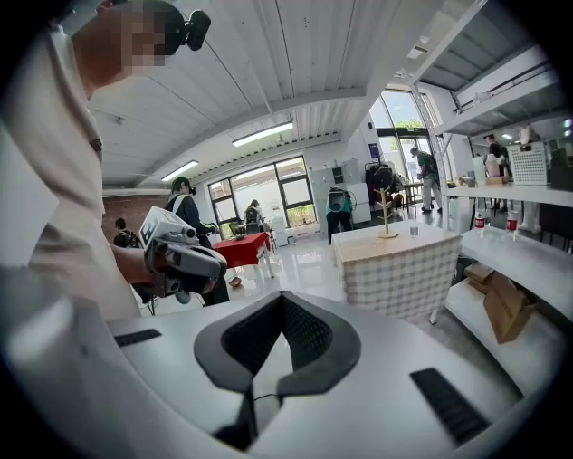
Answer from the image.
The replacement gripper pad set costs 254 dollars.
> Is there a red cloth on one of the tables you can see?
Yes, there is.
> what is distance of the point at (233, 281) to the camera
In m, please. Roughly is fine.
2.2m
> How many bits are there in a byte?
Eight bits
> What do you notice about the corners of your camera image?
The corners are dark, as is typical of a wide fisheye lens.
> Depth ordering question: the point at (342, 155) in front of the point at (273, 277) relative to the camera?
no
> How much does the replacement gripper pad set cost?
It costs 254 dollars.
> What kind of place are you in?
You seem to be in a bright, open indoor workspace with tables, shelves and large windows.
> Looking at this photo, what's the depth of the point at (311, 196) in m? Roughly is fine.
4.3m
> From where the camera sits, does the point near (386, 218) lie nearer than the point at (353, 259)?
no
